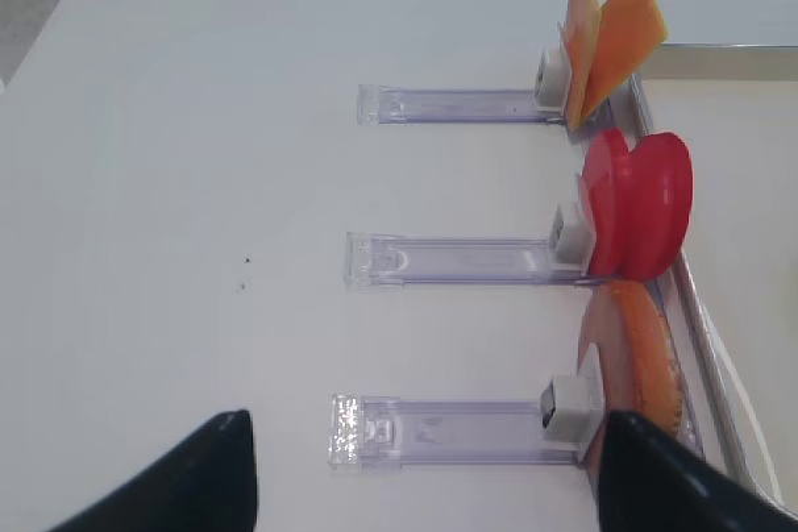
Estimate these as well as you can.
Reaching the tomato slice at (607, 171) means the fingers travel 3.9 inches to the right, 0.1 inches up and 9.4 inches forward.
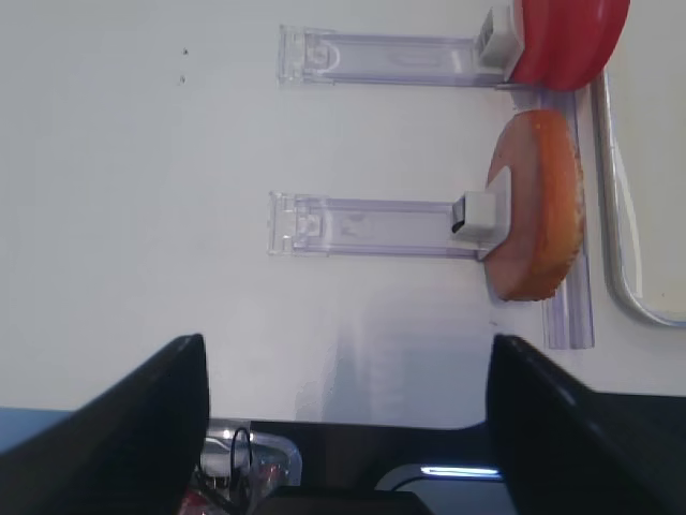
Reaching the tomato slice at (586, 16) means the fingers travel 5.0 inches to the right, 2.9 inches up and 7.6 inches forward.
